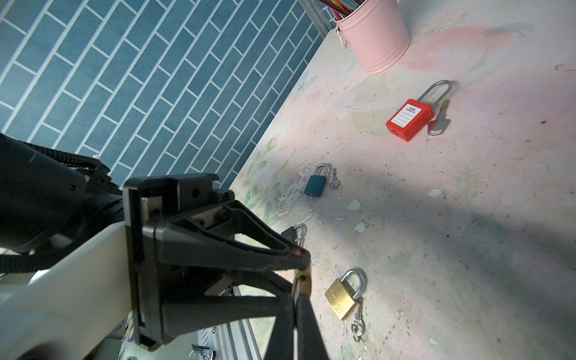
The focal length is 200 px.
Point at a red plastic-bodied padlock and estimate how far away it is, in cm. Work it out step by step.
Location: (415, 114)
Edge pixels: (412, 99), (432, 118)
Size in pixels = sqrt((432 - 412)^2 + (118 - 99)^2) = 28 px
Real size ≈ 3.6 cm
Depth = focal length * real size / size in pixels = 200 * 3.6 / 28 = 25.7 cm
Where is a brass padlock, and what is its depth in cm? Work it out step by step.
Location: (340, 298)
Edge pixels: (332, 308), (363, 270)
Size in pixels = sqrt((363 - 332)^2 + (308 - 270)^2) = 49 px
Real size ≈ 5.6 cm
Depth = focal length * real size / size in pixels = 200 * 5.6 / 49 = 22.9 cm
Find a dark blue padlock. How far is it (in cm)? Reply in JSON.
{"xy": [316, 181], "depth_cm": 36.4}
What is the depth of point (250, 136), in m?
0.744
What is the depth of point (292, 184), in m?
0.435
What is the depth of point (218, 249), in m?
0.108
